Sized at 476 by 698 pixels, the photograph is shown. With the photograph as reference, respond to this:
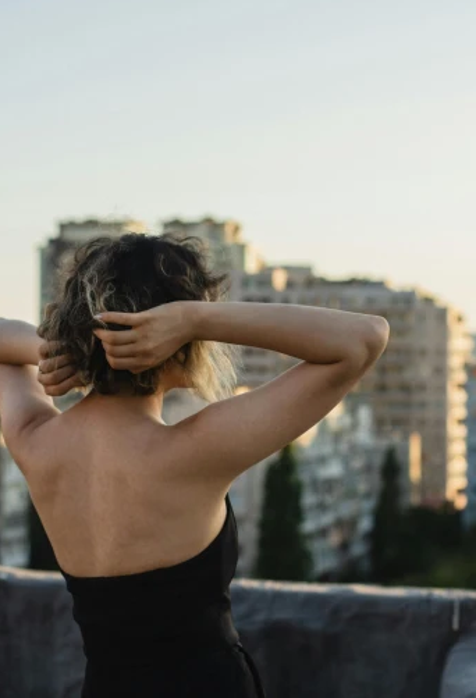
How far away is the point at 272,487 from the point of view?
43.4m

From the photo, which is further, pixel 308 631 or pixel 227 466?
pixel 308 631

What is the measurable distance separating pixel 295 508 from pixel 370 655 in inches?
1591

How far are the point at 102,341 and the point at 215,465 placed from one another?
0.22 metres

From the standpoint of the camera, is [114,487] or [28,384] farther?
[28,384]

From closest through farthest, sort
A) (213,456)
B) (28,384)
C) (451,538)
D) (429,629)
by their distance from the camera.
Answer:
(213,456) → (28,384) → (429,629) → (451,538)

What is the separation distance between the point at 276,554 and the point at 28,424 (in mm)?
40805

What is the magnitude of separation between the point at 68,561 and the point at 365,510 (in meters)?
70.0

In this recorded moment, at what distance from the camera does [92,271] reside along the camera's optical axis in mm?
1946

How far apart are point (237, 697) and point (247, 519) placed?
5170 centimetres

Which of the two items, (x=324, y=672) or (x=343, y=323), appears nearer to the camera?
(x=343, y=323)

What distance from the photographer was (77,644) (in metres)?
3.59

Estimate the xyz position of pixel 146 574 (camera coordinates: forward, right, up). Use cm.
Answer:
(189, -12, -29)

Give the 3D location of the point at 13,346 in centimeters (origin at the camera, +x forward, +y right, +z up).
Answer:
(234, -36, 0)

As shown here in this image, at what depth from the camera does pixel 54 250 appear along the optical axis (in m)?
68.1

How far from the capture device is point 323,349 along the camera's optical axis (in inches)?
75.3

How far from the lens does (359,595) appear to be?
138 inches

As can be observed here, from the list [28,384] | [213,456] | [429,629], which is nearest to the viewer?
[213,456]

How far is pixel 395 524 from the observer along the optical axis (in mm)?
59934

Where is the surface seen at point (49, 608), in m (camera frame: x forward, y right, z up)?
(3.63, -0.46, -0.64)

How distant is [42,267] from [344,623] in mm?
72974

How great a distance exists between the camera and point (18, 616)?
3656 millimetres

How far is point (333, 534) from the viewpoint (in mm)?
65202
